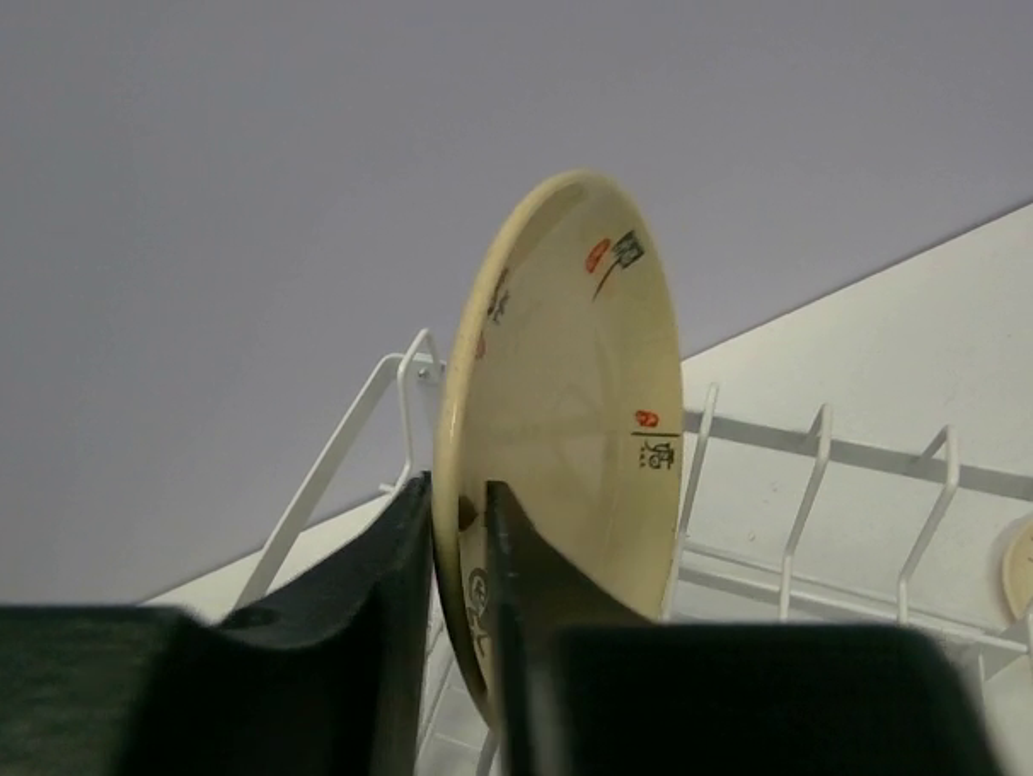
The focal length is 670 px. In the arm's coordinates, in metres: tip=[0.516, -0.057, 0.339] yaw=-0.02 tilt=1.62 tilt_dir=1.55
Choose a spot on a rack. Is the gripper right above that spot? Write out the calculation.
Rack: at (982, 648)
Spot straight below the gripper: (458, 493)
Gap right in the picture ≈ 0.219 m
Gap up in the picture ≈ 0.046 m, ignoring height (the point only appears below the landing spot because of the viewpoint)
Picture right, in the arm's axes = (cos(yaw), sin(yaw)) = (cos(-0.02), sin(-0.02)) = (1.000, -0.020)
Picture up, in the arm's axes = (-sin(yaw), cos(yaw)) = (0.020, 1.000)
Move = gap right * picture right + gap up * picture up = 0.219 * (1.000, -0.020) + 0.046 * (0.020, 1.000) = (0.220, 0.042) m
New position = tip + move = (0.516, -0.057) + (0.220, 0.042) = (0.736, -0.015) m
Length of the move = sqrt(0.220^2 + 0.042^2) = 0.224 m
Lined up (within 0.02 m)? 0.224 >= 0.02, so no
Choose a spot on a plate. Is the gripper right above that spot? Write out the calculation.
Plate: at (561, 396)
Spot straight below the gripper: (458, 493)
Gap right in the picture ≈ 0.025 m
Gap up in the picture ≈ 0.050 m
Picture right, in the arm's axes = (cos(yaw), sin(yaw)) = (cos(-0.02), sin(-0.02)) = (1.000, -0.020)
Picture up, in the arm's axes = (-sin(yaw), cos(yaw)) = (0.020, 1.000)
Move = gap right * picture right + gap up * picture up = 0.025 * (1.000, -0.020) + 0.050 * (0.020, 1.000) = (0.026, 0.050) m
New position = tip + move = (0.516, -0.057) + (0.026, 0.050) = (0.542, -0.007) m
Length of the move = sqrt(0.026^2 + 0.050^2) = 0.056 m
Lined up (within 0.02 m)? 0.056 >= 0.02, so no
